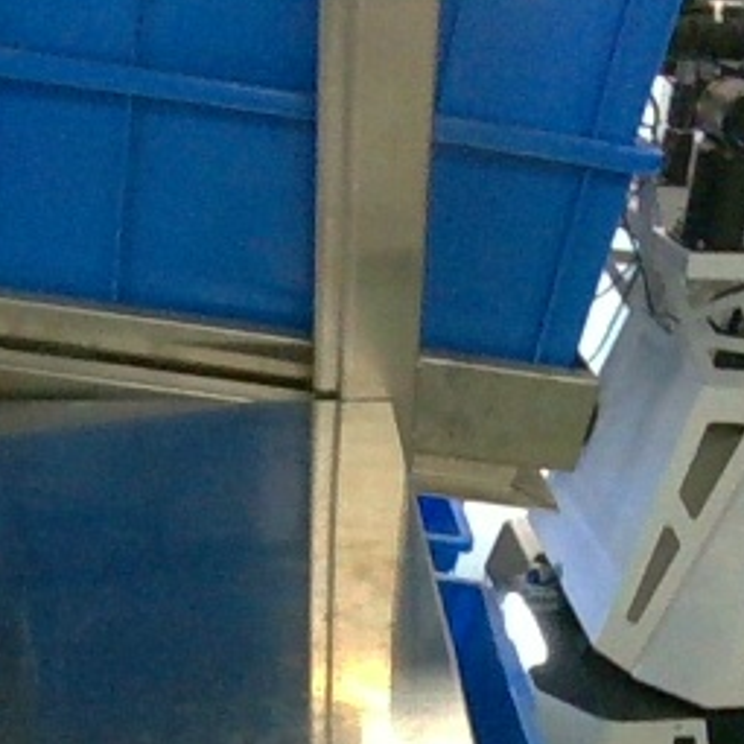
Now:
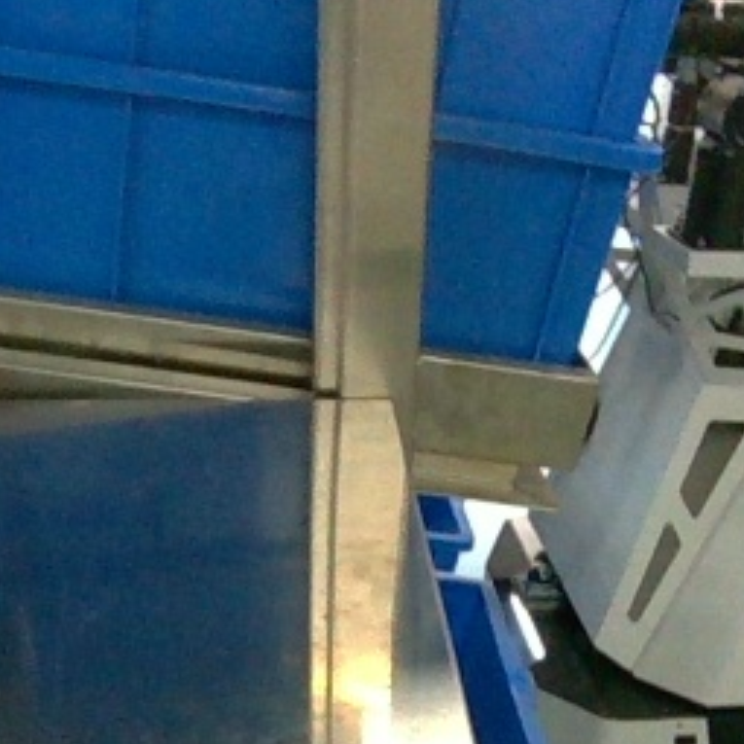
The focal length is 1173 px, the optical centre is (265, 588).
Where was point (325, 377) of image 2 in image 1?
[325, 379]
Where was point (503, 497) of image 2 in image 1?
[503, 498]
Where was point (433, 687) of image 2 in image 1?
[432, 687]
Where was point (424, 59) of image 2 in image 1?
[424, 62]
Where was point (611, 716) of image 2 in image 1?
[610, 717]
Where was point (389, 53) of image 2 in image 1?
[389, 56]
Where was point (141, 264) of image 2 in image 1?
[141, 265]
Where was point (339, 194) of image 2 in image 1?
[339, 195]
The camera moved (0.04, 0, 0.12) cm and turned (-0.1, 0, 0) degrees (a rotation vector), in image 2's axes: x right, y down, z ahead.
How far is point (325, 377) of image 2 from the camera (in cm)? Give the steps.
Same point in image 1: (325, 379)
Lens distortion: small
Without the rotation = (325, 379) rotated by (0.1, 0, 0) degrees = (325, 377)
Shift in x = 325 - 325 = 0 px, too small to triangulate
Depth ≈ 74.3 cm
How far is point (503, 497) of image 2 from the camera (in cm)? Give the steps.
Same point in image 1: (503, 498)
Lens distortion: small
Without the rotation = (503, 498) rotated by (0.1, 0, 0) degrees = (503, 496)
Shift in y = 496 - 497 = -1 px, too small to triangulate
Depth ≈ 83.4 cm
